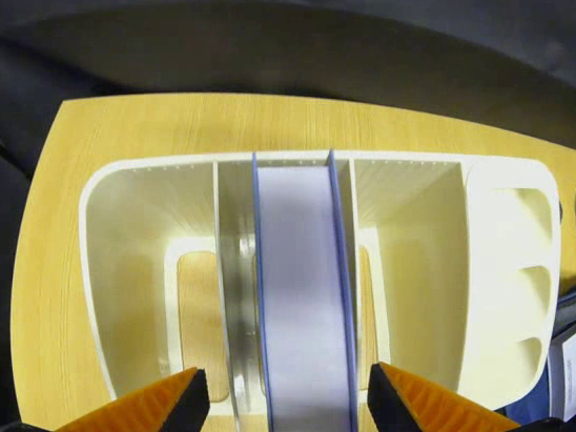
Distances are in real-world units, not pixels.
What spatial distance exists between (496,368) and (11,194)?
0.82 metres

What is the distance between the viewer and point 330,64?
344mm

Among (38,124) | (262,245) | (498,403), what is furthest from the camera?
(38,124)

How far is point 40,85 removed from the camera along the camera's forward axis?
0.36m

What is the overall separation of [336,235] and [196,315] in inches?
9.25

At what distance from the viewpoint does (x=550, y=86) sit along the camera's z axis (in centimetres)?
29.9

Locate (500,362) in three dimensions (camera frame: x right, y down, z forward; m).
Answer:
(0.156, 0.119, 0.185)

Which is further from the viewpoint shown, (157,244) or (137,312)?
(157,244)

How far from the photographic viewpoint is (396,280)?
1.026 feet

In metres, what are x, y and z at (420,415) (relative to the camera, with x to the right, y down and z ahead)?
(0.044, 0.075, 0.086)

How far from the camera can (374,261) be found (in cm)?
33.7

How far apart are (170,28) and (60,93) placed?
0.24m

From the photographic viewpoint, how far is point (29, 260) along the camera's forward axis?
30.7cm

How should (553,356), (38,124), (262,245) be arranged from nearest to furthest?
1. (262,245)
2. (553,356)
3. (38,124)

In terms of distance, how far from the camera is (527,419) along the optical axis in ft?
0.89

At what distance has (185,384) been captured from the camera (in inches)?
4.62

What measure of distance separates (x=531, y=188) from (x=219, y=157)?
0.21 meters

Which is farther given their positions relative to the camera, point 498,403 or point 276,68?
point 276,68

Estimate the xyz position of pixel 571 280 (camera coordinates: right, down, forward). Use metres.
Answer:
(0.419, 0.100, 0.352)

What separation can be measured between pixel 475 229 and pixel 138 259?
24.9cm

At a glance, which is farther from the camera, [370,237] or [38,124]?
[38,124]

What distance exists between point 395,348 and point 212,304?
0.19 meters

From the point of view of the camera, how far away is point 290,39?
30.7 cm
